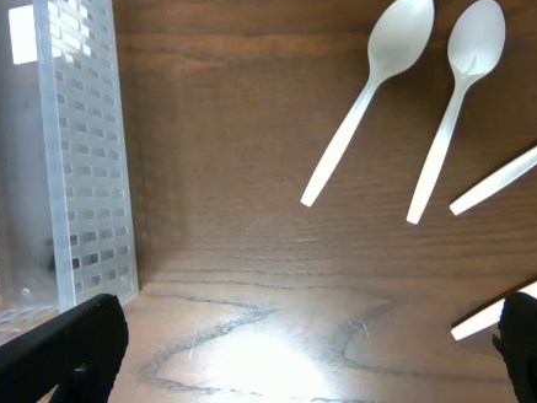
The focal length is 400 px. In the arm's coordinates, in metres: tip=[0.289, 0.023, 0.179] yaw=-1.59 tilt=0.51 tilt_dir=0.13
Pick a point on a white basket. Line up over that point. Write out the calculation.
White basket: at (26, 231)
Spot straight below the gripper: (328, 248)
Gap right in the image ≈ -0.227 m
Gap up in the image ≈ 0.011 m
Image right, in the arm's axes = (cos(yaw), sin(yaw)) = (cos(-1.59), sin(-1.59)) = (-0.019, -1.000)
Image up, in the arm's axes = (-sin(yaw), cos(yaw)) = (1.000, -0.019)
Move = gap right * image right + gap up * image up = -0.227 * (-0.019, -1.000) + 0.011 * (1.000, -0.019) = (0.015, 0.227) m
New position = tip + move = (0.289, 0.023) + (0.015, 0.227) = (0.304, 0.250) m
Length of the move = sqrt(0.015^2 + 0.227^2) = 0.227 m
Lined up to begin with (within 0.02 m)? 0.227 >= 0.02, so no
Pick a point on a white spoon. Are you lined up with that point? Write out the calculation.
White spoon: at (402, 28)
Spot straight below the gripper: (328, 248)
Gap right in the image ≈ 0.052 m
Gap up in the image ≈ 0.152 m
Image right, in the arm's axes = (cos(yaw), sin(yaw)) = (cos(-1.59), sin(-1.59)) = (-0.019, -1.000)
Image up, in the arm's axes = (-sin(yaw), cos(yaw)) = (1.000, -0.019)
Move = gap right * image right + gap up * image up = 0.052 * (-0.019, -1.000) + 0.152 * (1.000, -0.019) = (0.151, -0.055) m
New position = tip + move = (0.289, 0.023) + (0.151, -0.055) = (0.440, -0.032) m
Length of the move = sqrt(0.151^2 + (-0.055)^2) = 0.161 m
Lined up (within 0.02 m)? 0.161 >= 0.02, so no
